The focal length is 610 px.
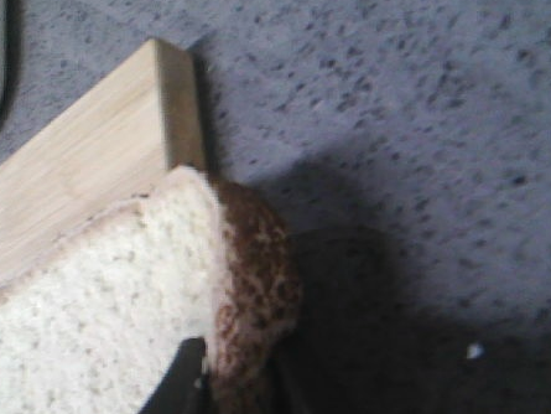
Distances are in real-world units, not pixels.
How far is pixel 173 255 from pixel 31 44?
0.706 feet

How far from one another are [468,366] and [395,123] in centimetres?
5.7

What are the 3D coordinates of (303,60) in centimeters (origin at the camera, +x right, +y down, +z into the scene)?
(0.8, -4.1, 17.2)

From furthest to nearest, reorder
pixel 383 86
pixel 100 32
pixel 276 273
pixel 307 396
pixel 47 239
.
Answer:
1. pixel 100 32
2. pixel 47 239
3. pixel 383 86
4. pixel 276 273
5. pixel 307 396

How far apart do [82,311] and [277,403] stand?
72mm

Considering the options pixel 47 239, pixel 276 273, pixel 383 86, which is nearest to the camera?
pixel 276 273

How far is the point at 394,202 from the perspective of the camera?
0.466 feet

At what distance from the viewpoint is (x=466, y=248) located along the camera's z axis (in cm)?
12.9

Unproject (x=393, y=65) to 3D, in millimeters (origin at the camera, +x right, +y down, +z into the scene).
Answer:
(29, -35, 152)

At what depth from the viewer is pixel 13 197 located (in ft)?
0.772

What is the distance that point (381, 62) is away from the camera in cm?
15.4

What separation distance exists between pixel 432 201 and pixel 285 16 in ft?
0.255

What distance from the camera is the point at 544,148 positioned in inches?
4.87

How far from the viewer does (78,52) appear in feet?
0.867

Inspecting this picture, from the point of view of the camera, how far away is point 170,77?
0.189 meters

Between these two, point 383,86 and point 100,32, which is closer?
point 383,86

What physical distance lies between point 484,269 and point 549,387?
0.080 ft

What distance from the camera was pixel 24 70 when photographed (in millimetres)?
298

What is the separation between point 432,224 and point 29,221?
154 mm

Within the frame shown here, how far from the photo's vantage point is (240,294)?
0.100 m

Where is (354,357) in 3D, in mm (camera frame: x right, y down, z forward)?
(18, 34, 139)

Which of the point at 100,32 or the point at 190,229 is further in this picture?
the point at 100,32
